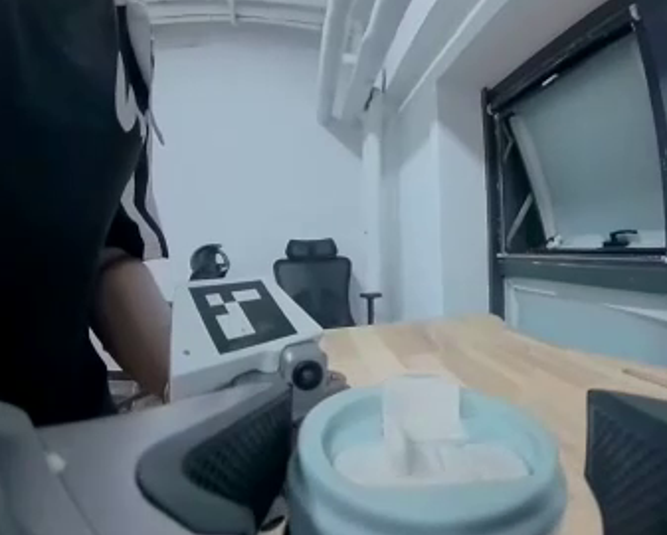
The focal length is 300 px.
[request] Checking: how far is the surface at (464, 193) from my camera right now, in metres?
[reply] 1.249 m
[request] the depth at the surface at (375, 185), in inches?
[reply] 72.1 in
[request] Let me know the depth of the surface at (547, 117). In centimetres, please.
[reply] 99.0 cm
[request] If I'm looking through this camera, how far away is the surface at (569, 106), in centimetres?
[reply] 85.5 cm
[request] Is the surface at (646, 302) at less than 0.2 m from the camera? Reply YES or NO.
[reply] NO
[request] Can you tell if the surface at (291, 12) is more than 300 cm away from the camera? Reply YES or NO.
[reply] NO
